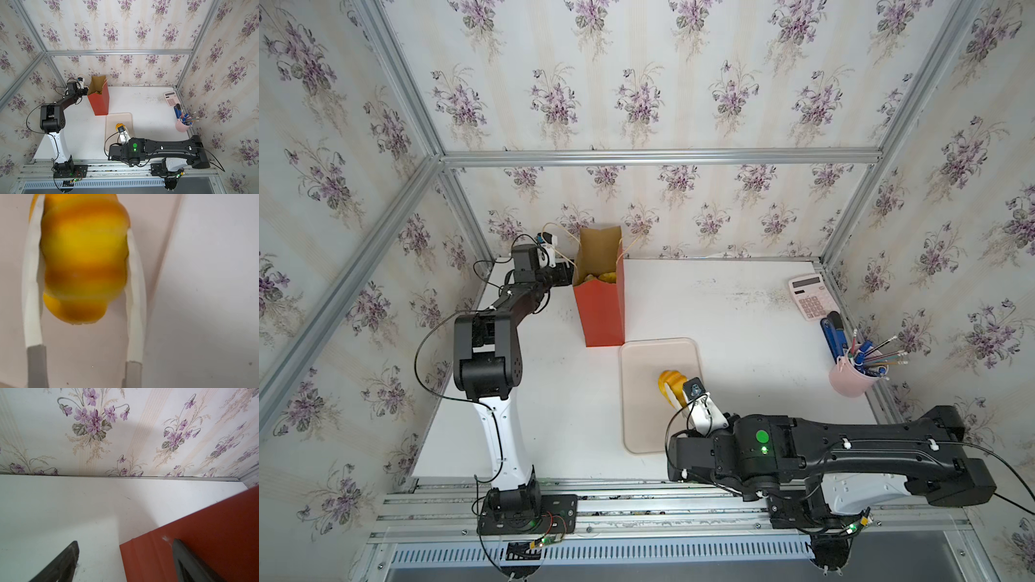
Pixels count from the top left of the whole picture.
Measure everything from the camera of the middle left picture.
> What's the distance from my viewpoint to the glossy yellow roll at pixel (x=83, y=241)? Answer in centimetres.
Roughly 13.5 centimetres.
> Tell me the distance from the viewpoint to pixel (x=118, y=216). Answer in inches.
Depth: 5.7 inches.
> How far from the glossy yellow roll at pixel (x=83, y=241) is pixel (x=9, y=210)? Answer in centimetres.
Roughly 20.7 centimetres.
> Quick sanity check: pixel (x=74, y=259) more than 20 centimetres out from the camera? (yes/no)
no
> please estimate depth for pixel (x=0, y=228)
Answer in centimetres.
Close to 28.9 centimetres.
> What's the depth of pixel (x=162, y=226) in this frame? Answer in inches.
Close to 14.0 inches.
